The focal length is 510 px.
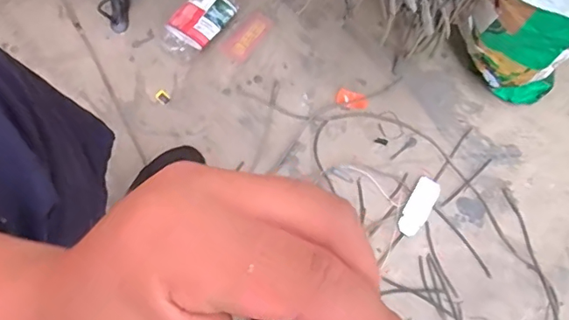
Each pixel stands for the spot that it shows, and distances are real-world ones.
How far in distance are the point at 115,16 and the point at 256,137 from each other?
0.996ft

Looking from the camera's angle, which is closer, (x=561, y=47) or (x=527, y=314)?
(x=561, y=47)

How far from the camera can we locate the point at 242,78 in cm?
82.0

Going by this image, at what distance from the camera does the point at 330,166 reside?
30.59 inches

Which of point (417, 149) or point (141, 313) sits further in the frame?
point (417, 149)

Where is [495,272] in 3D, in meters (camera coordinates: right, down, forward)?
(0.311, 0.166, 0.751)

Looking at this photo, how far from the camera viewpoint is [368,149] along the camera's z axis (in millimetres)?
789

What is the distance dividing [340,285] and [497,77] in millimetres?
679

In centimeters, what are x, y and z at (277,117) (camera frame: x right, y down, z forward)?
(-1.2, -6.7, 79.8)

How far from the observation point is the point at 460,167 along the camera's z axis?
78.9 centimetres

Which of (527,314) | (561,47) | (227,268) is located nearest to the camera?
(227,268)

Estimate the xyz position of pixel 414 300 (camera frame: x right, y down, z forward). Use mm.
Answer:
(191, 206, 745)

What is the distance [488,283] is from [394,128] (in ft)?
0.887

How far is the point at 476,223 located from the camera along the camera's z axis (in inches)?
30.36

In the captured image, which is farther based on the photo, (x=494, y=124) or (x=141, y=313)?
(x=494, y=124)

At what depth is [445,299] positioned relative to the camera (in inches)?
29.15

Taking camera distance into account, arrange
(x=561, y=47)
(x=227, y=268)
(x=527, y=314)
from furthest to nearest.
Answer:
(x=527, y=314) → (x=561, y=47) → (x=227, y=268)

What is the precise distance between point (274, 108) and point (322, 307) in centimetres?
68.9

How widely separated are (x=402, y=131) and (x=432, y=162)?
6.7 cm

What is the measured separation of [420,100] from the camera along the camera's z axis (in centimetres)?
81.1

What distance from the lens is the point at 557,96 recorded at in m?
0.822

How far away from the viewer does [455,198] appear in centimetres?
77.9
